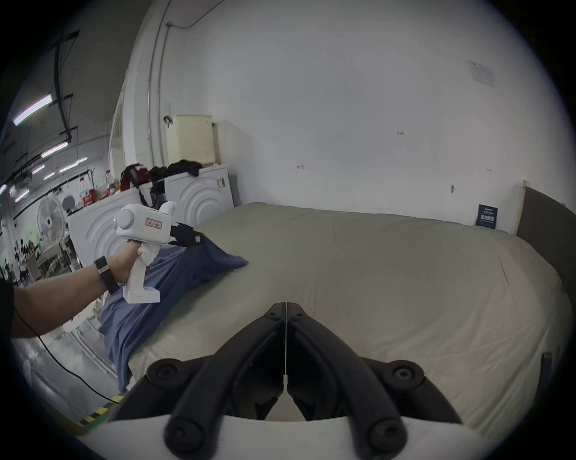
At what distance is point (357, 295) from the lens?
365mm

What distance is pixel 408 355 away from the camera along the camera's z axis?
0.198 metres

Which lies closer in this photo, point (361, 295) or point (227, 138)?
point (361, 295)

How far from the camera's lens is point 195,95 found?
128.2cm

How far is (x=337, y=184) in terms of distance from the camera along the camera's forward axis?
1.011m

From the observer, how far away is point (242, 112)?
113.5 centimetres

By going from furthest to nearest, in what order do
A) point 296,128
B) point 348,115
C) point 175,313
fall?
point 296,128
point 348,115
point 175,313

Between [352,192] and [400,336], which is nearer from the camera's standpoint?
[400,336]

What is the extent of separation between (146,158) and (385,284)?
2.124 metres

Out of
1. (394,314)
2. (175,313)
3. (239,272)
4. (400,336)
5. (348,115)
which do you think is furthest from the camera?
(348,115)

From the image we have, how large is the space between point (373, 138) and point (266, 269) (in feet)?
2.914

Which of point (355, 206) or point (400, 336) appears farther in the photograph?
point (355, 206)

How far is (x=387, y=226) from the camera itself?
699 millimetres

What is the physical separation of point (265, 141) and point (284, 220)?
0.684 metres

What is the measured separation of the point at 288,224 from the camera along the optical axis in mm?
820

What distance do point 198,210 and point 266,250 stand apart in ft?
2.479

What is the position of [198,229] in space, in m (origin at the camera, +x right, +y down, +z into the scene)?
(-0.501, -0.003, 0.872)

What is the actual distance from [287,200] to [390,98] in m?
0.979

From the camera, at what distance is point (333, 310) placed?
0.336 m

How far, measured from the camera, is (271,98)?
979mm

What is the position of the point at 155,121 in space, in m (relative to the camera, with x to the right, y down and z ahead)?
(-1.422, -1.166, 1.206)

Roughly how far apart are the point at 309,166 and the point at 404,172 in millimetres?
592

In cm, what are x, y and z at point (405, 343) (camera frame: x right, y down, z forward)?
(21.9, 21.3, 22.2)
